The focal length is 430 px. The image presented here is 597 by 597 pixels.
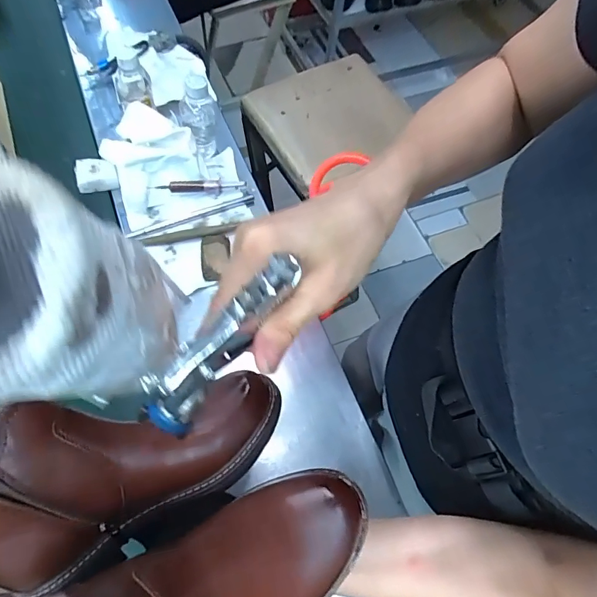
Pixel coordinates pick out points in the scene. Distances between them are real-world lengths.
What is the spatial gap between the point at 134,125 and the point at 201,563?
2.093 feet

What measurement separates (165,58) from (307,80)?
0.290 m

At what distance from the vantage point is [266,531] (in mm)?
295

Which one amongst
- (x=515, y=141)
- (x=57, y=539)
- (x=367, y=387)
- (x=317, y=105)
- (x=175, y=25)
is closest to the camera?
(x=57, y=539)

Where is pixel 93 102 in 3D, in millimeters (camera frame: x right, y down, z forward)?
(-391, -365, 773)

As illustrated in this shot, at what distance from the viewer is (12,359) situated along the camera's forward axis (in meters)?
0.117

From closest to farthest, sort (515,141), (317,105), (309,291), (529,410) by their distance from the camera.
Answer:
(309,291) < (529,410) < (515,141) < (317,105)

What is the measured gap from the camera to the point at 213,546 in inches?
10.47

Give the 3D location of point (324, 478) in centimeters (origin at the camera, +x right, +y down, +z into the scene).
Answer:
(1.6, 13.5, 32.0)

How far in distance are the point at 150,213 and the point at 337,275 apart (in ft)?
1.687

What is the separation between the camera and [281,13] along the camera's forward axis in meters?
1.419

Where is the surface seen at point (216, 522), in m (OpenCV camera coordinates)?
(-0.058, 0.153, 0.282)

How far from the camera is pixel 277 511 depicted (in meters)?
0.306

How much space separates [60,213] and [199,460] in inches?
9.90

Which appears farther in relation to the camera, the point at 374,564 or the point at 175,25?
the point at 175,25

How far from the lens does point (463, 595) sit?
31.0 cm

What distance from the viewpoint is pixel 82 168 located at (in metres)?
0.648

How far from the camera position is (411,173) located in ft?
0.883

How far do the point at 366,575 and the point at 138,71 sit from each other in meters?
0.729

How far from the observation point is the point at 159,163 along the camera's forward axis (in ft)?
2.185

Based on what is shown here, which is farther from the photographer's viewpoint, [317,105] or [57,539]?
[317,105]

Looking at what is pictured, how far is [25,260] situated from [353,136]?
88.7 cm
